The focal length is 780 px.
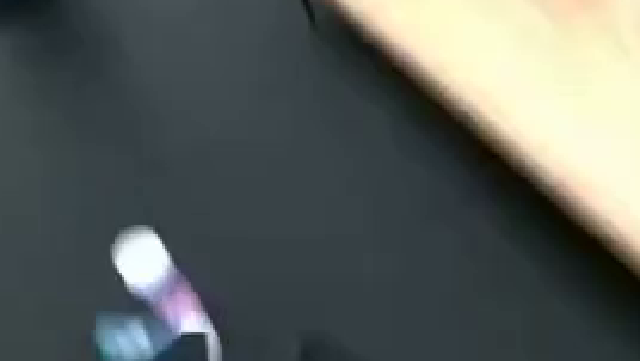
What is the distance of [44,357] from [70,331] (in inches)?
0.85

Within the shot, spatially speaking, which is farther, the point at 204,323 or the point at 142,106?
the point at 142,106

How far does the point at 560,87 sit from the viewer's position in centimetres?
39.5

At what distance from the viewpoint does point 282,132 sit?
484 mm

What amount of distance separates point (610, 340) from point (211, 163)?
0.799 feet

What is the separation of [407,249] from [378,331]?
0.158 ft

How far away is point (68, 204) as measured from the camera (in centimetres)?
49.6

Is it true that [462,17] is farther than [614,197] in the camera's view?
Yes

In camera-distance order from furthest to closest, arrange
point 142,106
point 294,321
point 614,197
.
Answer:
point 142,106 → point 294,321 → point 614,197

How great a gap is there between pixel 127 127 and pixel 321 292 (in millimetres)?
201

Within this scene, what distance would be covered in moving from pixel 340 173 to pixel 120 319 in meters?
0.150

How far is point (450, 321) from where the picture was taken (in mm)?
382

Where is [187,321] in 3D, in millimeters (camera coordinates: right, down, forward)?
(-72, 76, 406)

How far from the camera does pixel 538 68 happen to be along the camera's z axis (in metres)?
0.406

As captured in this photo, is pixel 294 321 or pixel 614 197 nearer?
pixel 614 197

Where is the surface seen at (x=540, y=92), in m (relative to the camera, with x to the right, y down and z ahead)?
(0.102, -0.041, 0.396)

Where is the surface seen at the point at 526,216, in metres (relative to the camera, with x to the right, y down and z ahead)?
(0.099, 0.019, 0.407)

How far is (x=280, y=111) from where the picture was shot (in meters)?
0.495

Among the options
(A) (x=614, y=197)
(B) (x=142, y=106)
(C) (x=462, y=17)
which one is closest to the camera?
(A) (x=614, y=197)

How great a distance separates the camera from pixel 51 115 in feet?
1.824

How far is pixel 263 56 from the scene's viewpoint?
20.88 inches

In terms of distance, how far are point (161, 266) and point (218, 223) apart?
8.5 cm

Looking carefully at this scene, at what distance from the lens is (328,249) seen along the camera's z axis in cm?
42.5
